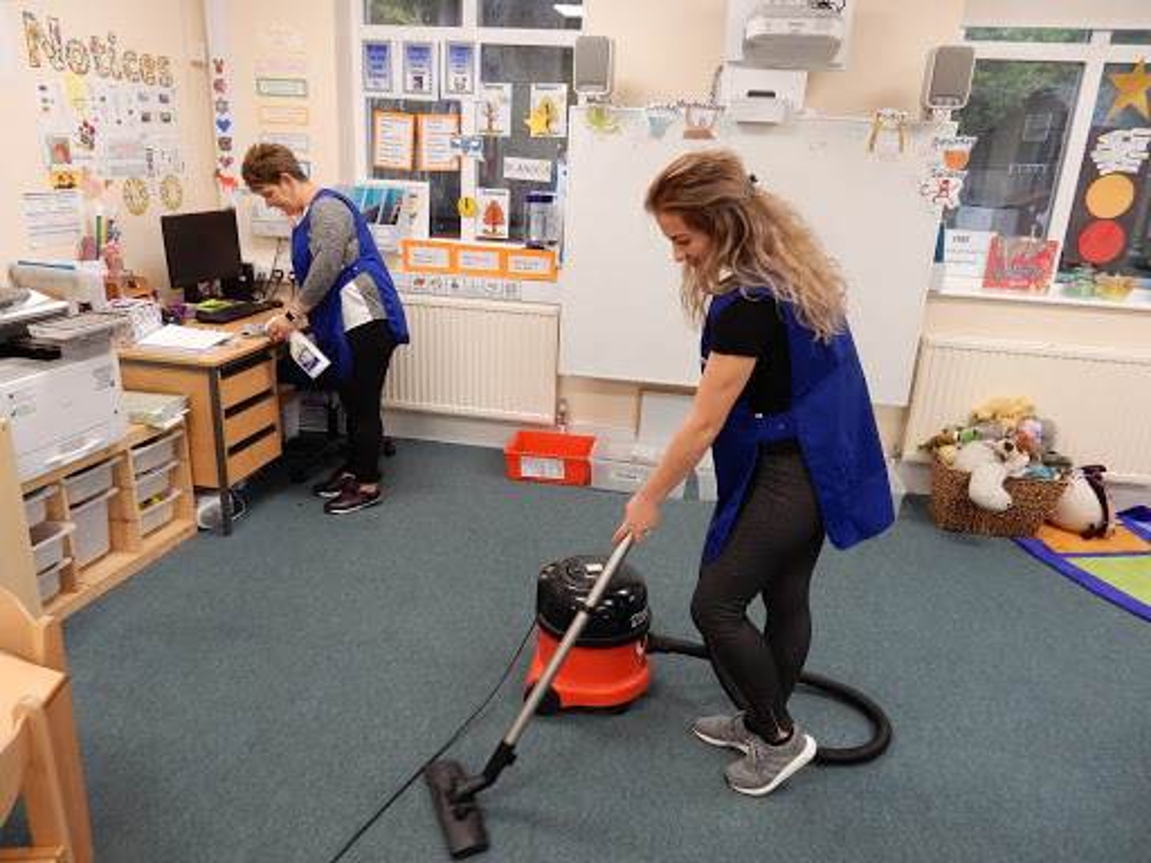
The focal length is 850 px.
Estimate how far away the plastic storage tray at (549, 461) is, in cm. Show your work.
Edges: (504, 451), (591, 460)
Real size ≈ 37.4 cm
Size in pixels = √((591 - 504)² + (460 - 451)²) = 87 px
Distance from the camera = focal length × real size / size in pixels = 850 × 37.4 / 87 = 365.4 cm
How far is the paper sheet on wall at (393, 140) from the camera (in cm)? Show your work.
Edges: (393, 109), (393, 171)
Real size ≈ 27.5 cm
Size in pixels = 171 - 109 = 62 px
Distance from the camera = focal length × real size / size in pixels = 850 × 27.5 / 62 = 377.0 cm
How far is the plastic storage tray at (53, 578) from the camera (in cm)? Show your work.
Edges: (69, 559), (42, 604)
Real size ≈ 15.2 cm
Size in pixels = √((69 - 42)² + (604 - 559)²) = 52 px
Distance from the camera = focal length × real size / size in pixels = 850 × 15.2 / 52 = 248.5 cm
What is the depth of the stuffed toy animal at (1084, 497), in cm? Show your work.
Edges: (1086, 465), (1087, 537)
Real size ≈ 28.5 cm
Size in pixels = √((1087 - 1086)² + (537 - 465)²) = 72 px
Distance from the camera = focal length × real size / size in pixels = 850 × 28.5 / 72 = 336.5 cm
